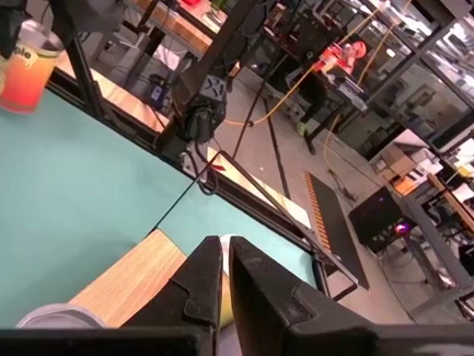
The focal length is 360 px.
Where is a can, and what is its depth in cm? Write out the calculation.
Position in the image: (19, 75)
Endpoints: (2, 108), (41, 24)
Span in pixels = sqrt((41 - 2)^2 + (108 - 24)^2) = 93 px
True span ≈ 11.6 cm
Depth = focal length * true span / span in pixels = 360 * 11.6 / 93 = 44.9 cm
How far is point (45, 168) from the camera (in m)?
0.458
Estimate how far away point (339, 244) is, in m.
3.207
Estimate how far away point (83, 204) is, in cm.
45.8
